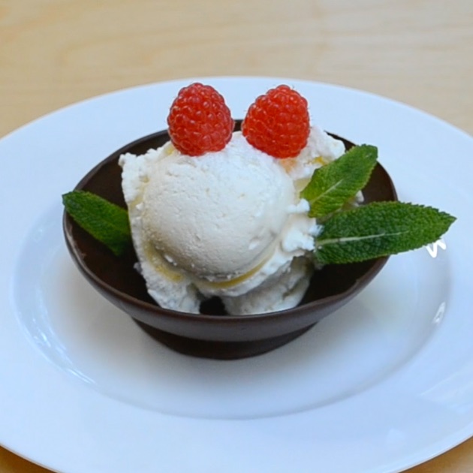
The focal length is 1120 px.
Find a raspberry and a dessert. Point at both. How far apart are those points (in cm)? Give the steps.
Raspberry: pixel (200, 120), depth ≈ 33.3 cm
Dessert: pixel (250, 206), depth ≈ 33.0 cm
Gap across the image ≈ 3.0 cm
Depth gap = 33.3 - 33.0 = 0.3 cm
Distance = √(gap across the image² + depth gap²) = √(3.0² + 0.3²) = 3.0 cm
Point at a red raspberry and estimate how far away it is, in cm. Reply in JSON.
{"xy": [278, 122], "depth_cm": 33.7}
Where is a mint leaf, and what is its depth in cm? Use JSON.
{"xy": [379, 232], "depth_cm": 33.7}
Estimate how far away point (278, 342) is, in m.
0.350
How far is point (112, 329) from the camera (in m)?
0.361
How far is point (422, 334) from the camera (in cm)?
35.0
